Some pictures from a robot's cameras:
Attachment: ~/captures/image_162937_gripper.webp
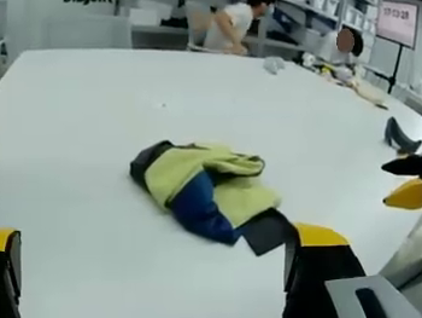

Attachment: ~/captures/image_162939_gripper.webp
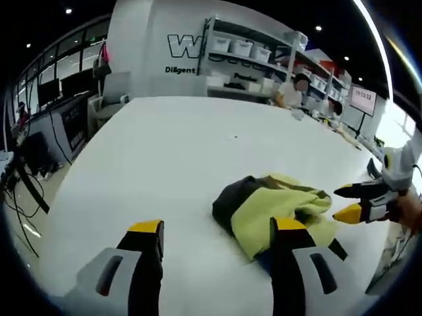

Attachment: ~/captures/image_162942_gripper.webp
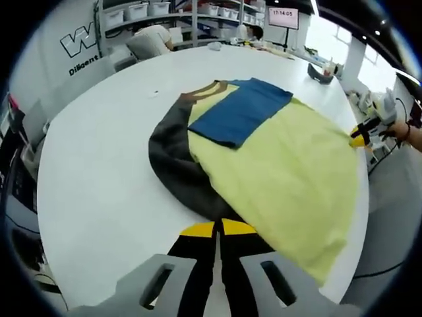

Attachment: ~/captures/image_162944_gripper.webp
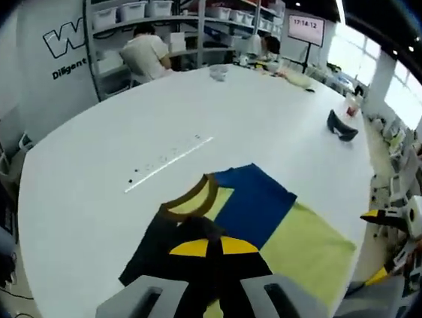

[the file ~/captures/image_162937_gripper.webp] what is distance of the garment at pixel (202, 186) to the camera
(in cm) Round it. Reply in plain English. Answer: 36 centimetres from the camera.
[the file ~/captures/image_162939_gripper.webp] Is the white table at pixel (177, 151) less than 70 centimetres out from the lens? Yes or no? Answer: yes
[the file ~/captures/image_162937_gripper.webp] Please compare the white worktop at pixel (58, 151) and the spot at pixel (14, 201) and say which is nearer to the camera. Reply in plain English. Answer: The spot at pixel (14, 201) is the nearer one.
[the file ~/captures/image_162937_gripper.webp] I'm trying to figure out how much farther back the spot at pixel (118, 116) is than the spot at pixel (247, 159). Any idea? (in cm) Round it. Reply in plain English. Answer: Roughly 9 centimetres.
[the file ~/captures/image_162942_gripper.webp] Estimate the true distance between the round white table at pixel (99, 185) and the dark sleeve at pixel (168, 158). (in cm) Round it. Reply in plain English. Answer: I'd say 14 centimetres.
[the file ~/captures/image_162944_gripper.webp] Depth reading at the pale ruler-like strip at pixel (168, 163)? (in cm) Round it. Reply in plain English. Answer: It's about 39 centimetres away.
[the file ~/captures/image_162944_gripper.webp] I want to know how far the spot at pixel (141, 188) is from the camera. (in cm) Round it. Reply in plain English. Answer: The spot at pixel (141, 188) sits about 34 centimetres away.
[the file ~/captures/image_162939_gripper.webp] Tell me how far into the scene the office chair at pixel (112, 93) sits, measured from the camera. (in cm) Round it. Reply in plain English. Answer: Roughly 143 centimetres.
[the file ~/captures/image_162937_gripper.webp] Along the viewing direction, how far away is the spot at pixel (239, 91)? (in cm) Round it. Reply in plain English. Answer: 86 centimetres or so.
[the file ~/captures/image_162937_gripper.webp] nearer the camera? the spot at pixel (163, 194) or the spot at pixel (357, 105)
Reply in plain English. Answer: I'd say the spot at pixel (163, 194).
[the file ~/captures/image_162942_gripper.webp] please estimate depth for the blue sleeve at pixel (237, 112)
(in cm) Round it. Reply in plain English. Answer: The camera is 26 centimetres from the blue sleeve at pixel (237, 112).
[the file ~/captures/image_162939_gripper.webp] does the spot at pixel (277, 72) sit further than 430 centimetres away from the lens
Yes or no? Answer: no
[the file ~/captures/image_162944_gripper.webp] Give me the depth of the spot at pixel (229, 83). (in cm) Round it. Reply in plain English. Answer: Roughly 82 centimetres from the viewpoint.
